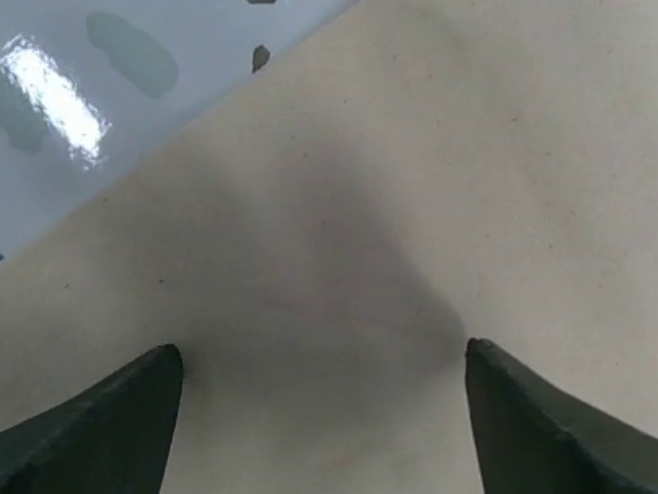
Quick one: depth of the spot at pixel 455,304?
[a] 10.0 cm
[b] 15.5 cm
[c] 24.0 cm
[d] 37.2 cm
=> b
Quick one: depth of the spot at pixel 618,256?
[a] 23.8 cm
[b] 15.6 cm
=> b
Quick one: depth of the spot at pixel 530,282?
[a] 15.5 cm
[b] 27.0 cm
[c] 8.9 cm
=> a
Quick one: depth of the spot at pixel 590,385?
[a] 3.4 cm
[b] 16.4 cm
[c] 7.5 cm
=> b
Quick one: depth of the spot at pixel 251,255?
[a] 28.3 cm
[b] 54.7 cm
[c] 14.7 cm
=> c
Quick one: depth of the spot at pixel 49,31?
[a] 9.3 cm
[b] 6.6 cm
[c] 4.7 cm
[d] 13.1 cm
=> d
